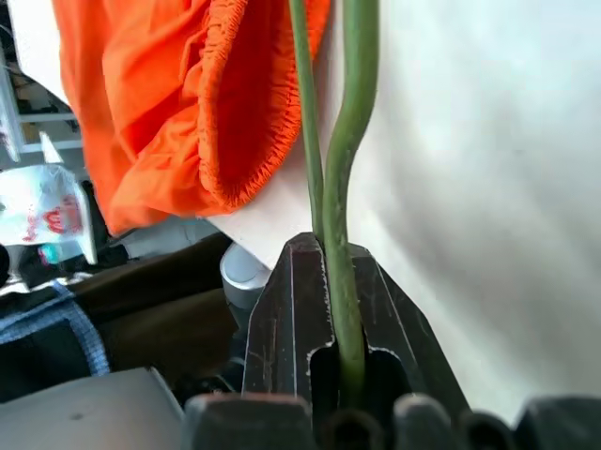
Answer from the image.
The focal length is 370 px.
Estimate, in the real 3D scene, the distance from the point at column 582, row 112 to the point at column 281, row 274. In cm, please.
7.6 cm
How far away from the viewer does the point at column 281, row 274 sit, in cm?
7.2 cm
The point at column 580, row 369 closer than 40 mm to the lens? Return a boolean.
false
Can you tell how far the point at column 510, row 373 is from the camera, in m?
0.110 m
